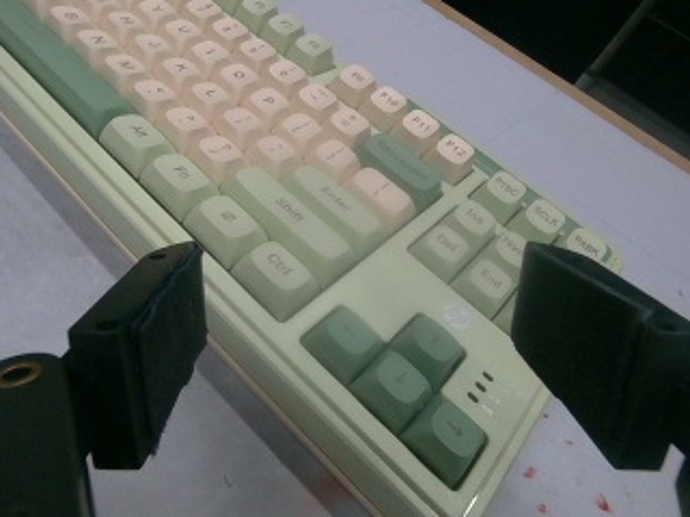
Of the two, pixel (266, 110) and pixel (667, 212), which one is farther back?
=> pixel (667, 212)
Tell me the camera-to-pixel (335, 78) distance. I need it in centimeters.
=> 21.6cm
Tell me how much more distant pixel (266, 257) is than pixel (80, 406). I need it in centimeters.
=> 7.7cm
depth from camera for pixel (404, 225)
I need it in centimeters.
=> 17.7cm
